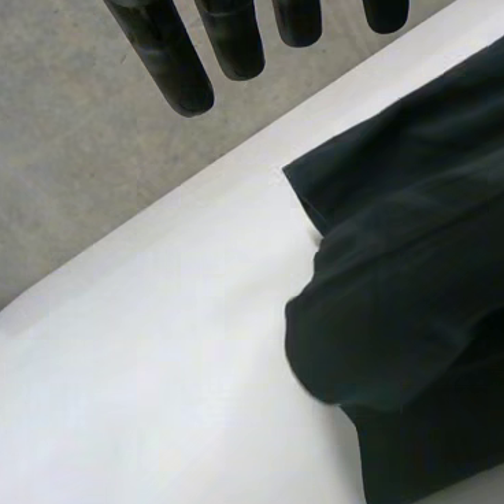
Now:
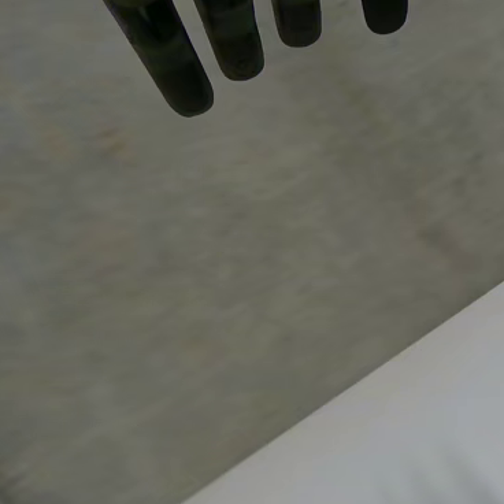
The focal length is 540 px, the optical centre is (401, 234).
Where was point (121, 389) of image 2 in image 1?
[3, 126]
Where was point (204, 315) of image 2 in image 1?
[88, 45]
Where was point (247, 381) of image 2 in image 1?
[147, 121]
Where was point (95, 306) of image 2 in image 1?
out of view
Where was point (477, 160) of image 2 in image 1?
out of view
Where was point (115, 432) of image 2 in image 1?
[7, 172]
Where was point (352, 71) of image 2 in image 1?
out of view
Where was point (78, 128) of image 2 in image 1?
out of view
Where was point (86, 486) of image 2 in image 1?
out of view
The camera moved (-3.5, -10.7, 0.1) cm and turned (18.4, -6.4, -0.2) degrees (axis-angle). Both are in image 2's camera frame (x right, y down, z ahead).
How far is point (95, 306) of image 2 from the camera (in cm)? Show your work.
In image 1: out of view, so can't triangulate
Depth ≈ 62.1 cm
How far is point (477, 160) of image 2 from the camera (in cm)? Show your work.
In image 1: out of view, so can't triangulate
Depth ≈ 74.1 cm
